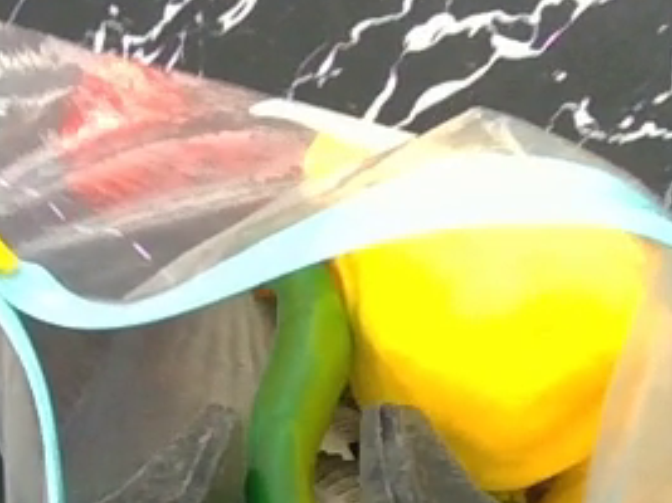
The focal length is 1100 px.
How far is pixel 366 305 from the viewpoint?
195 mm

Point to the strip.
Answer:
(476, 215)

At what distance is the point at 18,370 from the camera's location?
0.143m

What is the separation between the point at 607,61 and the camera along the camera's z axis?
394 millimetres

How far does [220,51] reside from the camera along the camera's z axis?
46.2 cm

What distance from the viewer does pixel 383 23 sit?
1.432 feet

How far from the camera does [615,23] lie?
1.305 ft

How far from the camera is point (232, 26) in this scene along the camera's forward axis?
0.465 meters

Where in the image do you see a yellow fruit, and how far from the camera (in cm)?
[504,318], 19.0 cm
